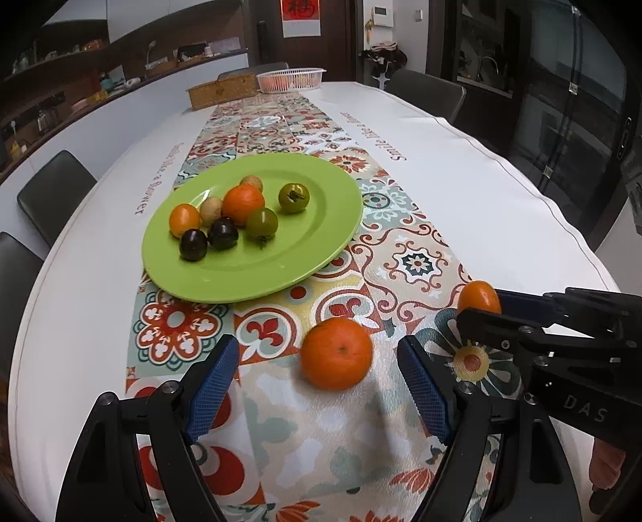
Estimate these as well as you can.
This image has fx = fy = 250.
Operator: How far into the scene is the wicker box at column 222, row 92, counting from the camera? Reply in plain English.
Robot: By my estimate, the wicker box at column 222, row 92 is 67.0 cm from the camera.
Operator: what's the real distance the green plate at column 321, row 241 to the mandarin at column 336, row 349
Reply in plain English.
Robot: Taking depth into account, the green plate at column 321, row 241 and the mandarin at column 336, row 349 are 9.1 cm apart.
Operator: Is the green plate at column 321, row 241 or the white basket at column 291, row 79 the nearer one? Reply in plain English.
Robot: Comparing the green plate at column 321, row 241 with the white basket at column 291, row 79, the nearer to the camera is the green plate.
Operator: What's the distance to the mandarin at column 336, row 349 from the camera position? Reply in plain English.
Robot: The distance from the camera to the mandarin at column 336, row 349 is 12.2 cm.
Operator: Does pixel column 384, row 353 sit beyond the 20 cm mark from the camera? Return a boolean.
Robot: False
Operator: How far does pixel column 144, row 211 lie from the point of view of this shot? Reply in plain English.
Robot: The range from the camera to pixel column 144, row 211 is 26.9 cm.
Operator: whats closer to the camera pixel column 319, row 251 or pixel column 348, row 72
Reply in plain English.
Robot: Between pixel column 319, row 251 and pixel column 348, row 72, the one that comes first in depth is pixel column 319, row 251.
